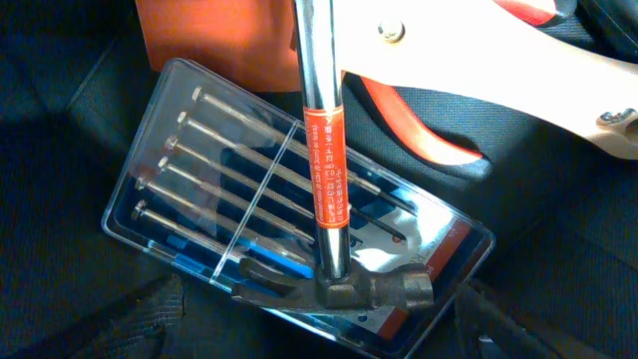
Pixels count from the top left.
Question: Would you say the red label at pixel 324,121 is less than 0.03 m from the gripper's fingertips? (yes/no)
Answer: No

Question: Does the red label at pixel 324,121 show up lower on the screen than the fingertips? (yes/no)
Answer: No

